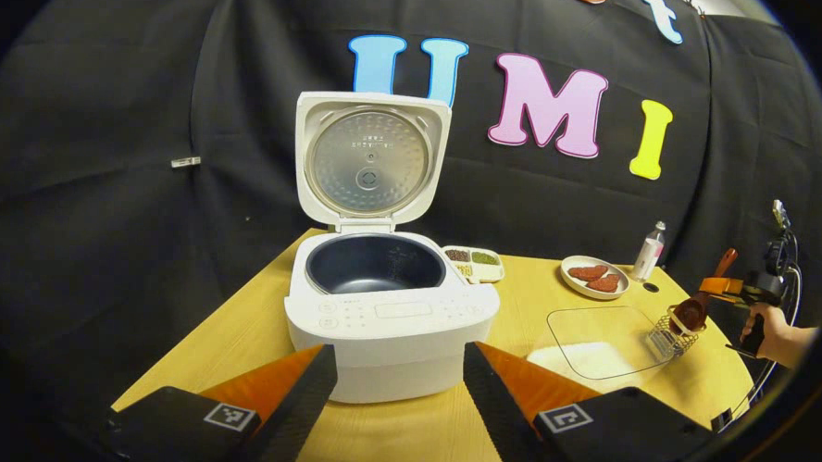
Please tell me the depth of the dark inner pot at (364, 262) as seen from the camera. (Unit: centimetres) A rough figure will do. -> 52 cm.
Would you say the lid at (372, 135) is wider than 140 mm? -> yep
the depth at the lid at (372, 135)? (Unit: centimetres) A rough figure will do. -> Close to 42 cm.
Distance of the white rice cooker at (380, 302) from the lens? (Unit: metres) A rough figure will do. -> Roughly 0.28 m from the viewpoint.
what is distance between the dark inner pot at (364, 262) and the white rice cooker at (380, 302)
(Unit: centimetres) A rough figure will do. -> 24 cm or so.
